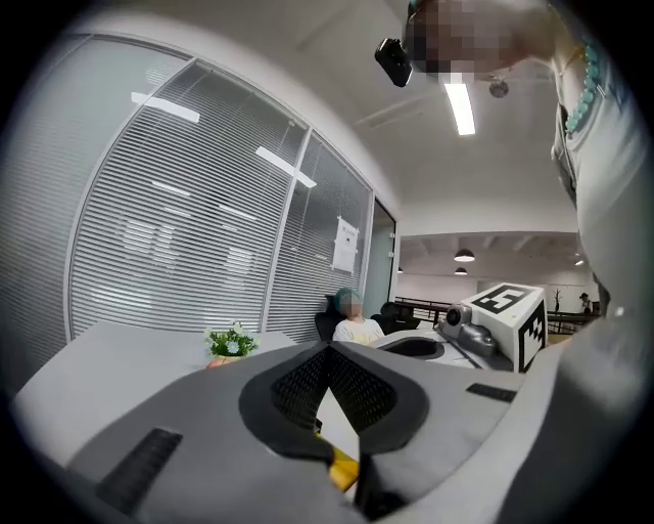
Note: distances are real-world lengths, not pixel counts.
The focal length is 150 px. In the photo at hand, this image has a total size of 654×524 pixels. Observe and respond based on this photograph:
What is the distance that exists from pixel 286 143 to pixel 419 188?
2.585 m

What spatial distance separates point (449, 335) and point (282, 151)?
1.317m

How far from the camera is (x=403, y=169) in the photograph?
2.782 meters

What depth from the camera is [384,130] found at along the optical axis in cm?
202.2

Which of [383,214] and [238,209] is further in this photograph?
[383,214]

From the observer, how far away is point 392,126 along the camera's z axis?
1916mm

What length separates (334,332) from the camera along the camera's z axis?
1.060 meters

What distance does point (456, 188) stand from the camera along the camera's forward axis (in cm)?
207.6

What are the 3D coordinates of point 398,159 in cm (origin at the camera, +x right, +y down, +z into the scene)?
(135.7, -202.9, 254.9)

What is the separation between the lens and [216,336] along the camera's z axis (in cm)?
39.4

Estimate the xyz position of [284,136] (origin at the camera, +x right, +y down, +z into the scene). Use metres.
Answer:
(-0.342, -0.973, 0.974)

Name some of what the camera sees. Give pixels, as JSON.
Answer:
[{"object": "strip light", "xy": [461, 107]}]

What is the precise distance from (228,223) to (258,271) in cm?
32.9

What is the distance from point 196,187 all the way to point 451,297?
19.245ft

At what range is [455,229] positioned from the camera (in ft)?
6.544

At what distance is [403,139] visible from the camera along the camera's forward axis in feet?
6.944

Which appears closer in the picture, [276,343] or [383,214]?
[276,343]

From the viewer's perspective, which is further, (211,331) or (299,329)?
(299,329)
